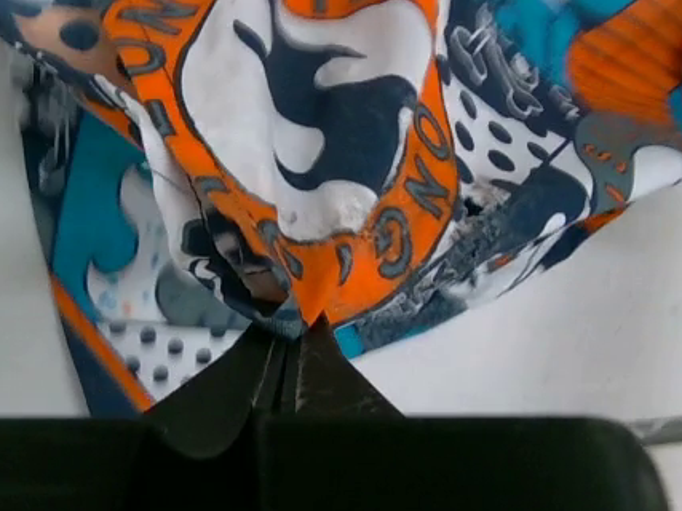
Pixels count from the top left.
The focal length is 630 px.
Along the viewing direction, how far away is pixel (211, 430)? 7.4 cm.
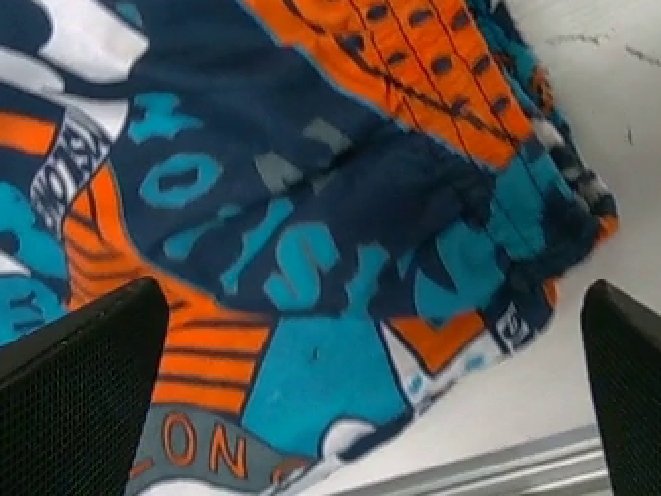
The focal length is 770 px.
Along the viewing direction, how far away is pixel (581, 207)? 19.5 cm.
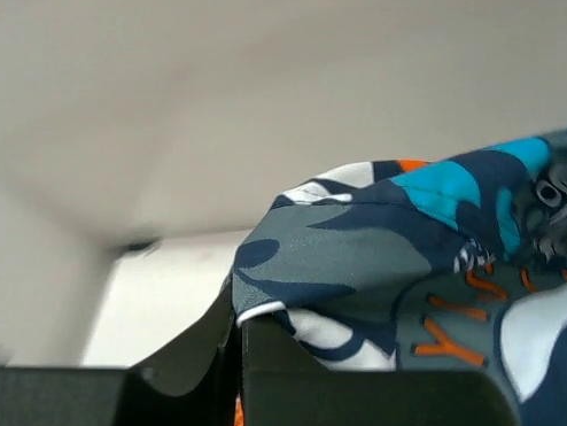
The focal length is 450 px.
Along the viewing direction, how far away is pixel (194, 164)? 69.8 cm.
